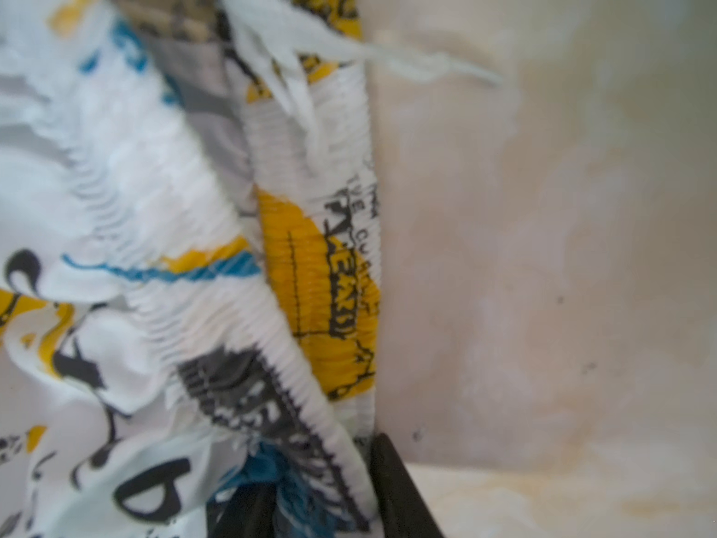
Move the end effector until it points at the printed white garment seen at (14, 339) — how far in each direction, sideways and vertical? 7.8 centimetres left, 3.8 centimetres up
From where this photo was taken, how far away is the printed white garment seen at (14, 339)? Approx. 7.9 centimetres
